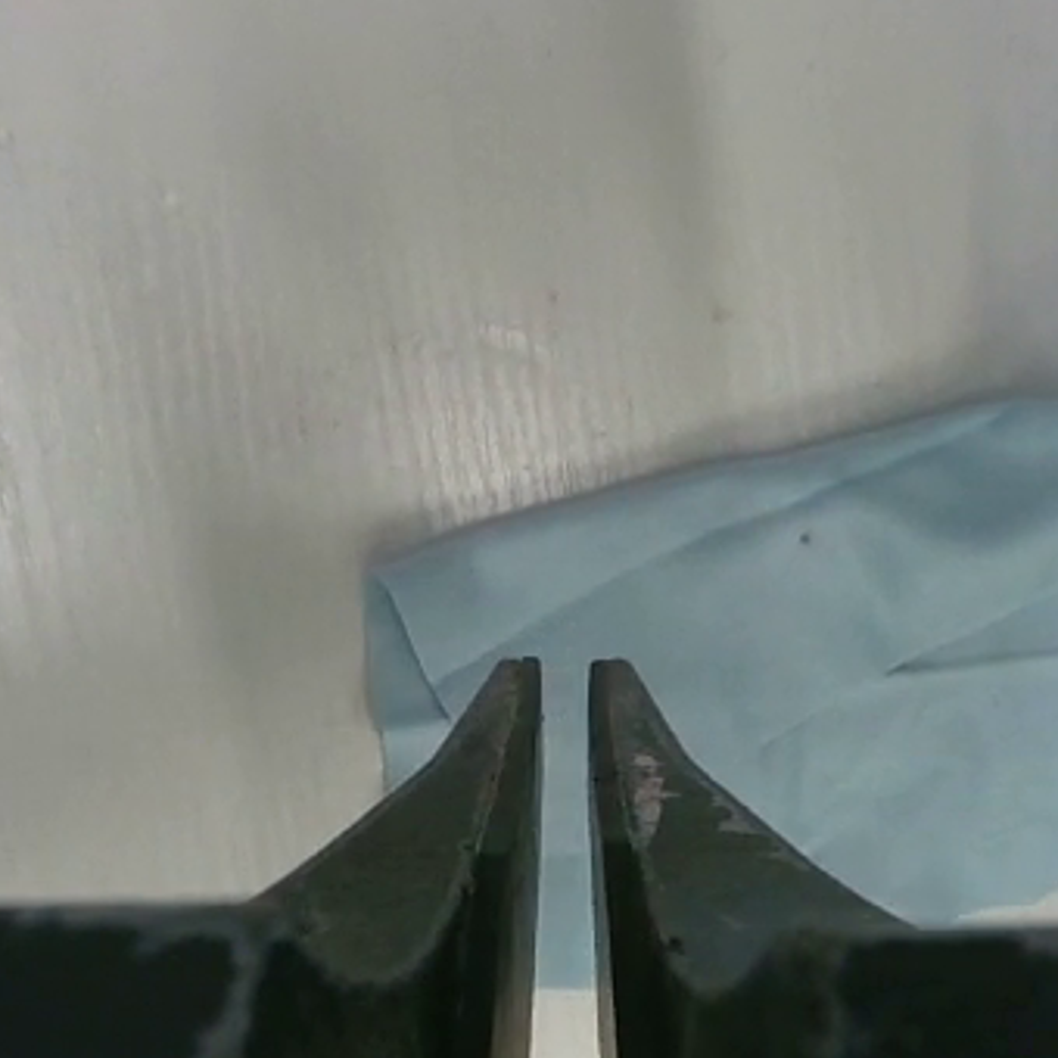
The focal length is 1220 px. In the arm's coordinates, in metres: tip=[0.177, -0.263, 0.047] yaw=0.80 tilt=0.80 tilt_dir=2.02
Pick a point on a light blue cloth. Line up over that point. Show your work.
Light blue cloth: at (866, 617)
Going straight down, the gripper lands at: (481, 627)
Gap right in the picture ≈ 0.066 m
Gap up in the picture ≈ -0.003 m
Picture right, in the arm's axes = (cos(yaw), sin(yaw)) = (cos(0.80), sin(0.80)) = (0.697, 0.717)
Picture up, in the arm's axes = (-sin(yaw), cos(yaw)) = (-0.717, 0.697)
Move = gap right · picture right + gap up · picture up = 0.066 · (0.697, 0.717) + (-0.003) · (-0.717, 0.697) = (0.048, 0.045) m
Target = tip + move = (0.177, -0.263) + (0.048, 0.045) = (0.225, -0.218) m
Distance to move = √(0.048² + 0.045²) = 0.066 m
Lined up before the move (within 0.02 m)? 0.066 ≥ 0.02, so no
